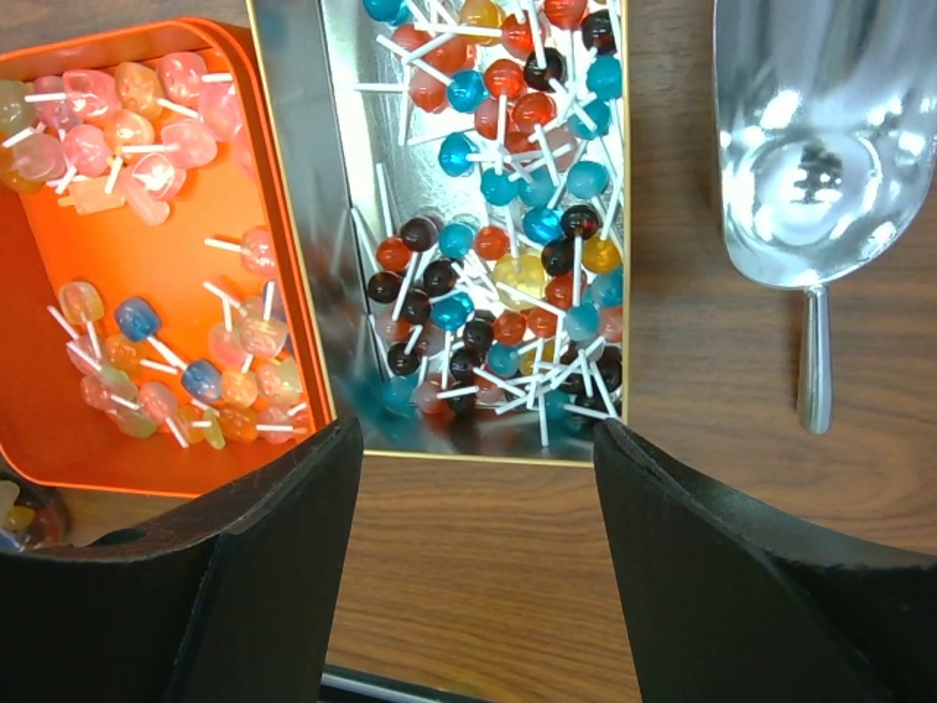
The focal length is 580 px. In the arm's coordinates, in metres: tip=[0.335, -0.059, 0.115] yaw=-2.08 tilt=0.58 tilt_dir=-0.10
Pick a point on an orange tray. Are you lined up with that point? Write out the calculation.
Orange tray: pixel (60, 443)
Going straight down, the gripper lands at: (534, 328)
Gap right in the picture ≈ -0.247 m
Gap up in the picture ≈ -0.076 m
Picture right, in the arm's axes = (cos(yaw), sin(yaw)) = (cos(-2.08), sin(-2.08)) = (-0.487, -0.873)
Picture up, in the arm's axes = (-sin(yaw), cos(yaw)) = (0.873, -0.487)
Move = gap right × picture right + gap up × picture up = -0.247 × (-0.487, -0.873) + (-0.076) × (0.873, -0.487) = (0.054, 0.253) m
Target = tip + move = (0.335, -0.059) + (0.054, 0.253) = (0.389, 0.194) m
Length of the move = √(0.054² + 0.253²) = 0.259 m
Lined up (within 0.02 m)? 0.259 ≥ 0.02, so no
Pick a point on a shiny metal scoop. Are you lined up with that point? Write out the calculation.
Shiny metal scoop: pixel (824, 81)
Going straight down, the gripper lands at: (534, 328)
Gap right in the picture ≈ 0.085 m
Gap up in the picture ≈ 0.086 m
Picture right, in the arm's axes = (cos(yaw), sin(yaw)) = (cos(-2.08), sin(-2.08)) = (-0.487, -0.873)
Picture up, in the arm's axes = (-sin(yaw), cos(yaw)) = (0.873, -0.487)
Move = gap right × picture right + gap up × picture up = 0.085 × (-0.487, -0.873) + 0.086 × (0.873, -0.487) = (0.034, -0.116) m
Target = tip + move = (0.335, -0.059) + (0.034, -0.116) = (0.369, -0.175) m
Length of the move = √(0.034² + (-0.116)²) = 0.121 m
Lined up (within 0.02 m)? 0.121 ≥ 0.02, so no
